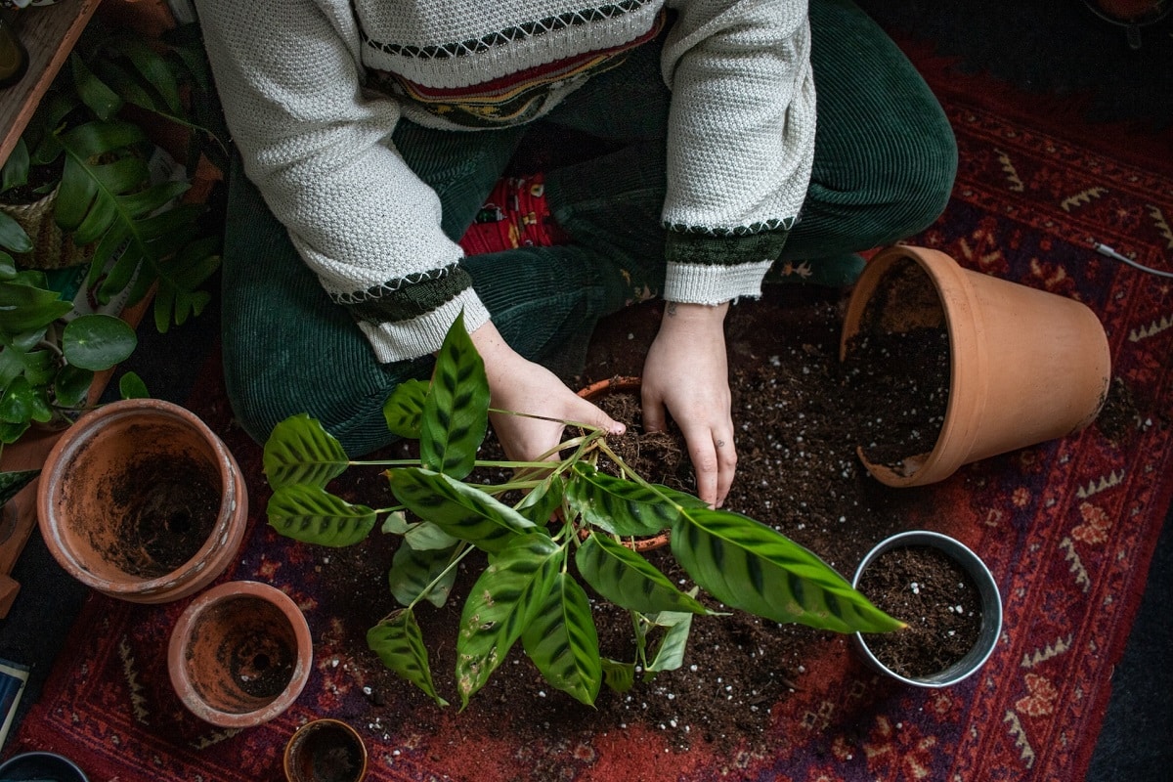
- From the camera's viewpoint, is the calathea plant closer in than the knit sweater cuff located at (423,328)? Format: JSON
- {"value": true}
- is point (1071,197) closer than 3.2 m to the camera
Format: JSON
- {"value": true}
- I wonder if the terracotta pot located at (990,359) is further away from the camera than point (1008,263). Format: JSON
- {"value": false}
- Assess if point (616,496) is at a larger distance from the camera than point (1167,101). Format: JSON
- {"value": false}
